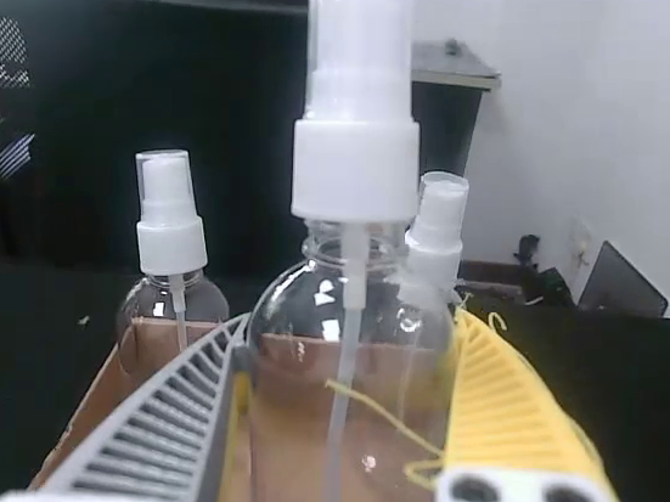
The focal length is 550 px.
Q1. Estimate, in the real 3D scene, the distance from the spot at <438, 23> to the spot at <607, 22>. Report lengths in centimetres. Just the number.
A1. 45.6

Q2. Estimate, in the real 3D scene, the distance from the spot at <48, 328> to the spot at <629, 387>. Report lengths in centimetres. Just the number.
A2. 35.4

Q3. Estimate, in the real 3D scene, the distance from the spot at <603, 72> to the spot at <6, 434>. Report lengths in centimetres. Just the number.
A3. 153.9

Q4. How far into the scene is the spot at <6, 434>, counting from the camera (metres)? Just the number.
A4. 0.265

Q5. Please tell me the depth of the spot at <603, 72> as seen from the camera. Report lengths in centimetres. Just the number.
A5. 142.4

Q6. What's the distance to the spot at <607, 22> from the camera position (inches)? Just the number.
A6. 55.9

